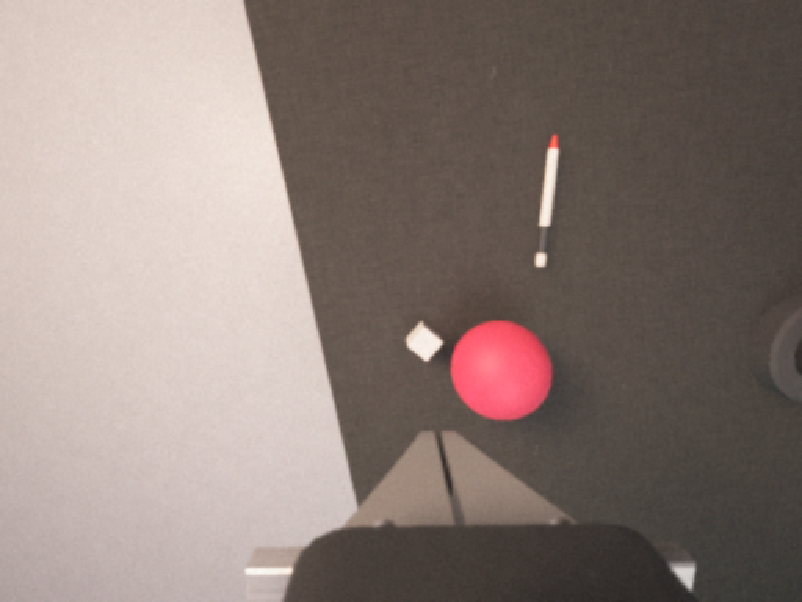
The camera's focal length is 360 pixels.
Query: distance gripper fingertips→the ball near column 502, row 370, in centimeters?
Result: 11
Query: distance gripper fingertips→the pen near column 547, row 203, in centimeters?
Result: 21
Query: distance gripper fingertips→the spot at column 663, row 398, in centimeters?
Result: 28
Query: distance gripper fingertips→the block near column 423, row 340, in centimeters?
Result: 14
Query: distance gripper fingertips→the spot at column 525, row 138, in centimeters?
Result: 23
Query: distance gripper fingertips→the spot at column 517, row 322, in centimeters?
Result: 18
